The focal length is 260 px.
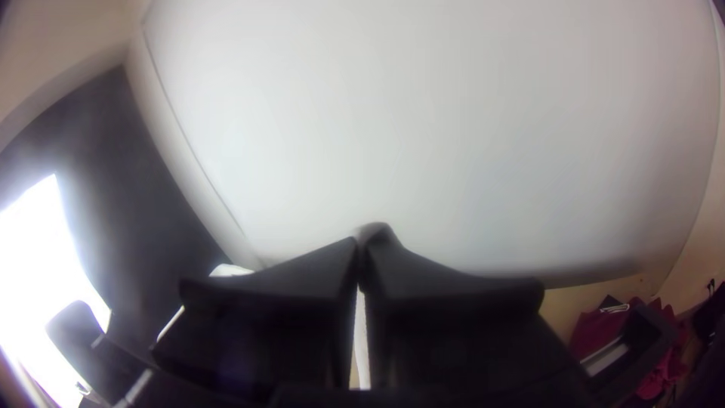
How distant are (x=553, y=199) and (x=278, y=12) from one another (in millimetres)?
723

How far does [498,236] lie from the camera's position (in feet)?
1.794

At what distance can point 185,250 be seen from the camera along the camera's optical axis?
138.7 cm

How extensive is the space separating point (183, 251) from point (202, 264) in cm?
17.3

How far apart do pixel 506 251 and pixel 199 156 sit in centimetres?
118.7

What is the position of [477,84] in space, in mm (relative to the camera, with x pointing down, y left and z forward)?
(-153, -197, 398)

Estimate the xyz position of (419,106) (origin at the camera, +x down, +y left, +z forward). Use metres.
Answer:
(-0.125, -0.106, 0.471)

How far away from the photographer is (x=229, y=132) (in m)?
0.783

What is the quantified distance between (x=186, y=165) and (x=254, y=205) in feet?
1.760

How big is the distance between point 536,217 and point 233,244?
1458mm

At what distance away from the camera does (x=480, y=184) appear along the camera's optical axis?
1.642ft

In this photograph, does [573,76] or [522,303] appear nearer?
[522,303]

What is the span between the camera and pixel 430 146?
1.661 feet

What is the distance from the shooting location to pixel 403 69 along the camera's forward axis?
442mm

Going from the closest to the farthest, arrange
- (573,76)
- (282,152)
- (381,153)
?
(573,76) < (381,153) < (282,152)

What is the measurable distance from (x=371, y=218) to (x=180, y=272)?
4.840 ft

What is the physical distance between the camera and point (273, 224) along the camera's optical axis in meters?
0.954

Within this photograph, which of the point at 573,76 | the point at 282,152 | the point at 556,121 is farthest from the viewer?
the point at 282,152

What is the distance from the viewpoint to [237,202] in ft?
3.309

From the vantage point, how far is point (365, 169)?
0.612 m

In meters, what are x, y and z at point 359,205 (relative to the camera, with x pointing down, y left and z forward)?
(0.087, 0.011, 0.689)

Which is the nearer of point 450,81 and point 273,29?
point 450,81

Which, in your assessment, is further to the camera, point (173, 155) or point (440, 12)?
point (173, 155)
